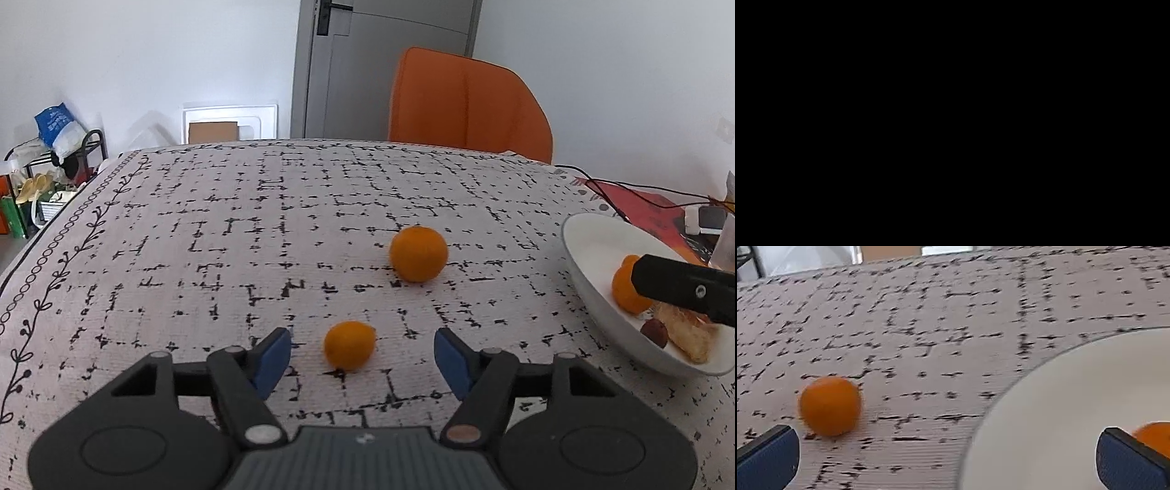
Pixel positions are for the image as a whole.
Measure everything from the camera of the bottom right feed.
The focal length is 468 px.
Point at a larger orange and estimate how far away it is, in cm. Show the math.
Location: (830, 405)
Endpoints: (830, 376), (830, 438)
Size in pixels = 438 - 376 = 62 px
Real size ≈ 3.7 cm
Depth = focal length · real size / size in pixels = 468 · 3.7 / 62 = 27.9 cm
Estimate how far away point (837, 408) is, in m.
0.259
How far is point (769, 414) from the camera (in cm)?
29.4
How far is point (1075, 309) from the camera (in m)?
0.352
